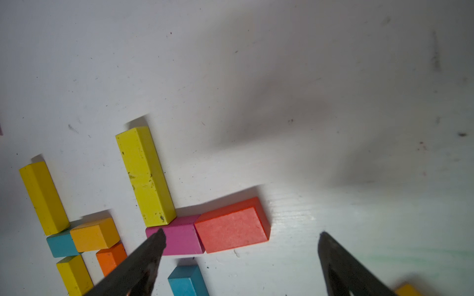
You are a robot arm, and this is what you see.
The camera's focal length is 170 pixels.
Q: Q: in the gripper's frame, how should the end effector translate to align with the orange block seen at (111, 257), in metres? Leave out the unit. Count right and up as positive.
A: -0.144, -0.102
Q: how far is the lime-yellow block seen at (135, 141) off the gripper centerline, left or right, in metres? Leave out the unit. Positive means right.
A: -0.090
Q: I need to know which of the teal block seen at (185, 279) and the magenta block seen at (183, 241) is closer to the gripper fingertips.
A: magenta block
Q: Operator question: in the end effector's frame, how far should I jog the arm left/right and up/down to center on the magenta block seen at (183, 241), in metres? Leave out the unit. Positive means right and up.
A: -0.049, -0.051
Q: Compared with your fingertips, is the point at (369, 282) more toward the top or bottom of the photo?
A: bottom
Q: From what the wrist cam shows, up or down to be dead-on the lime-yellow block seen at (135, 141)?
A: up
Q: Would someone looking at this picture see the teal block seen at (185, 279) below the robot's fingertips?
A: yes
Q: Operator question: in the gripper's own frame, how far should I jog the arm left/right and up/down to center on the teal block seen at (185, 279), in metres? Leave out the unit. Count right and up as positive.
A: -0.050, -0.089
